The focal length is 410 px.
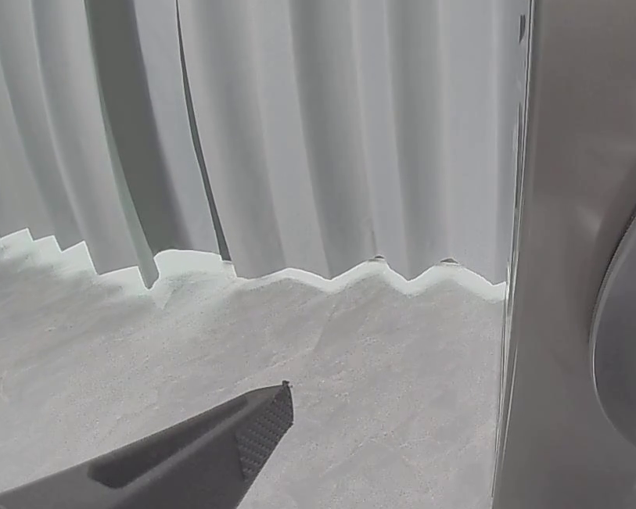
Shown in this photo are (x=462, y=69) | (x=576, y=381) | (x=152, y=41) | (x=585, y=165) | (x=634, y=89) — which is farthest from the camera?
(x=152, y=41)

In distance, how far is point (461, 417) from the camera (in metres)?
0.698

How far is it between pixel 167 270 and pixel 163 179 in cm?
31.0

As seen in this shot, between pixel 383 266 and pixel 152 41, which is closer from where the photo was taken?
pixel 152 41

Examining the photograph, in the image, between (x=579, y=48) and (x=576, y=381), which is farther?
(x=576, y=381)

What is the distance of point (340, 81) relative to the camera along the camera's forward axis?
0.824 meters

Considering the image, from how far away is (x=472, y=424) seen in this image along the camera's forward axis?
67.9 centimetres

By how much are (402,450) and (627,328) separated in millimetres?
530

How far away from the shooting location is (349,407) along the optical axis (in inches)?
30.71

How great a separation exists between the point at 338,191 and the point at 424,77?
0.343 m

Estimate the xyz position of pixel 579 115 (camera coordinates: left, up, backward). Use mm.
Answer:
(-155, 84, -202)

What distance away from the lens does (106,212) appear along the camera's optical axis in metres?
1.032

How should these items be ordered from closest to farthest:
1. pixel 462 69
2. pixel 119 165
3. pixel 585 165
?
pixel 585 165, pixel 462 69, pixel 119 165

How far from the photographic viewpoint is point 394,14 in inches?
26.96

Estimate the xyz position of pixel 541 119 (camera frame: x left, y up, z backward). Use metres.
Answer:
(-0.134, 0.083, -0.214)

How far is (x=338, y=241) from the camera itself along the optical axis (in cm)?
103.7

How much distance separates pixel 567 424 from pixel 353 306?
26.99 inches

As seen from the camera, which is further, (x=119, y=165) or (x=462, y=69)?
(x=119, y=165)

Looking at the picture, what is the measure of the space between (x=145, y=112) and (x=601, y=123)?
1042 mm

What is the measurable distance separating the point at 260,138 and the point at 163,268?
56.4cm

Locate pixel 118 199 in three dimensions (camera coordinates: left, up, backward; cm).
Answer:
(50.4, 11.9, -103.4)

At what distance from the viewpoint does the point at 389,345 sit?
0.888 metres

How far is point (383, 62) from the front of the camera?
2.437ft
